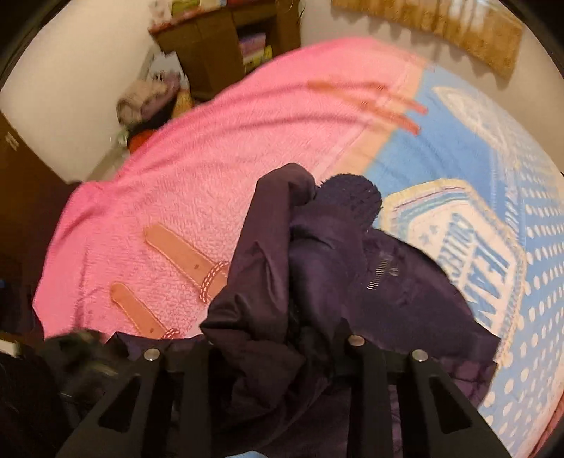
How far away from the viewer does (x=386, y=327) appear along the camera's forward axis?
0.202 metres

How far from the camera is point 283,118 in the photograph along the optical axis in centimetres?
36.4

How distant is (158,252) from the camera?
0.941 feet

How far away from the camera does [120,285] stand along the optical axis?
274mm

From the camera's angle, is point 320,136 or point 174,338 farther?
point 320,136

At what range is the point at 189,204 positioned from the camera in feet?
1.013

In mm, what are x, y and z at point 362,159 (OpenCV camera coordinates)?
(128, -139, 324)

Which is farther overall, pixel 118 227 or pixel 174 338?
pixel 118 227

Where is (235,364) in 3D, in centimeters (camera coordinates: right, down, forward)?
(-2.0, 4.8, 7.6)

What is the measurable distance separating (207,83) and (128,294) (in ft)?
4.774

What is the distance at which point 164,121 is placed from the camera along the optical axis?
1156 millimetres

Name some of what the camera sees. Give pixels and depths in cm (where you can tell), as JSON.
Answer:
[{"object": "blue dotted cover", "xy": [529, 183]}, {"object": "bed", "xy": [197, 183], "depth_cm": 32.0}, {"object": "purple jacket", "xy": [317, 268]}]

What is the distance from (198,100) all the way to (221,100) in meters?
1.306

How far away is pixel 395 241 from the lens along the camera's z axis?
0.832 feet

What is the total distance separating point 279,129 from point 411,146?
255 millimetres

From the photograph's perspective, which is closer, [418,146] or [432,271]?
[432,271]

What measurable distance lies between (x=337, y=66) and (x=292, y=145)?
1.298ft

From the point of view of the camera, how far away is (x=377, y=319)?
0.675 feet
